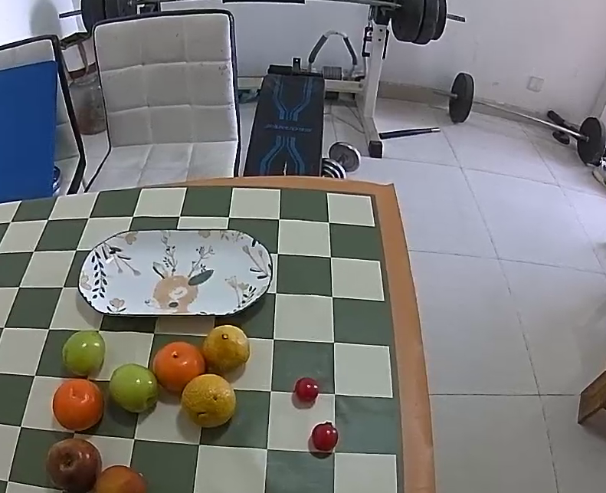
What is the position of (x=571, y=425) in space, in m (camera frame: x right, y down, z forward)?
(0.917, 0.527, 1.309)

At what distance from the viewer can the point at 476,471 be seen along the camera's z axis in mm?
1185

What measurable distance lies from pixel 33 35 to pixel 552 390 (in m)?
2.455

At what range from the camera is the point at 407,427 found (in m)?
0.535

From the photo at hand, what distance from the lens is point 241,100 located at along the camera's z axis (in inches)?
95.44

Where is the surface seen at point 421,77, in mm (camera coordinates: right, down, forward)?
(672, -975, 2502)

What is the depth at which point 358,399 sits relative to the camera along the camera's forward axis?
55.5cm

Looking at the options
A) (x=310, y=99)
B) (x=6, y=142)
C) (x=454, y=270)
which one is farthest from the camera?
(x=310, y=99)

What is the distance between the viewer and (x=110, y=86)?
126.5 centimetres

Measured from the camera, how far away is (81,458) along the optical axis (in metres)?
0.426

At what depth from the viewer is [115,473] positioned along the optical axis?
1.390 feet

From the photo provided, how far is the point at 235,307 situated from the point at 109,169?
90.5cm

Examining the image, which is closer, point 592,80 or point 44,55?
point 44,55

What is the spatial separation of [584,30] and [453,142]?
1.152m

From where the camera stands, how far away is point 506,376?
1417mm

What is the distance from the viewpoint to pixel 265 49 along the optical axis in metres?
2.303

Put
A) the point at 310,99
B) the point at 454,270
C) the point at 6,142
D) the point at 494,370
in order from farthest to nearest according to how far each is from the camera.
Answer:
the point at 310,99 > the point at 454,270 > the point at 494,370 > the point at 6,142

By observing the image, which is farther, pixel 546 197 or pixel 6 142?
pixel 546 197

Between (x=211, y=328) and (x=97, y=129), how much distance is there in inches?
78.62

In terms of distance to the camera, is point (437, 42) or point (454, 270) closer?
point (454, 270)

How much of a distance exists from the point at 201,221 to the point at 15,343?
342 mm

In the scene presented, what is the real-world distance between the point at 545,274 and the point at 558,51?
1.452 m

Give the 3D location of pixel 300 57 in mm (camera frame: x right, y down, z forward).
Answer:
(11, -996, 2340)
